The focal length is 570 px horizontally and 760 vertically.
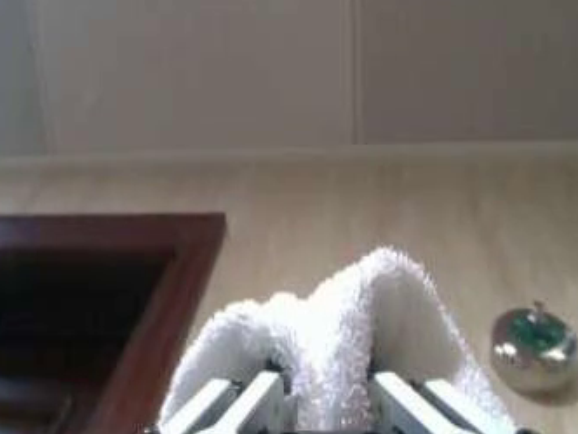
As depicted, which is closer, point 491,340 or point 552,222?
point 491,340

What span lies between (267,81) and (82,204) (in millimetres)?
367

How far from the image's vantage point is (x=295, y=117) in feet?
3.380

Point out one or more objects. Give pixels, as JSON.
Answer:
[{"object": "towel", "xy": [328, 319]}]

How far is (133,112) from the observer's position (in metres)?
1.068

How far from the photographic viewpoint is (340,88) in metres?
1.000

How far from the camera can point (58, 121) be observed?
109.4 centimetres

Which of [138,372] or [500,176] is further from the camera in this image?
[500,176]

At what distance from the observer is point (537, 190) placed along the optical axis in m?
0.895

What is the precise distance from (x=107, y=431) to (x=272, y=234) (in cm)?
36.0

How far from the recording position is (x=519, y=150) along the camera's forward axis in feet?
3.229

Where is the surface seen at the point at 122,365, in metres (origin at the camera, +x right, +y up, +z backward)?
(-0.190, -0.126, -0.652)

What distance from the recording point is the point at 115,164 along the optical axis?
1.104 meters

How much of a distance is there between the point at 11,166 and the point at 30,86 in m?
0.142

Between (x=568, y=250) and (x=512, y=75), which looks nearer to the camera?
(x=568, y=250)

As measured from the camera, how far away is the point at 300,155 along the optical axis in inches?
41.62

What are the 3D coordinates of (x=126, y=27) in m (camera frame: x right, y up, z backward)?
(-0.296, 0.259, -1.017)

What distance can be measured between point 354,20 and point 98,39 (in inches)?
18.44
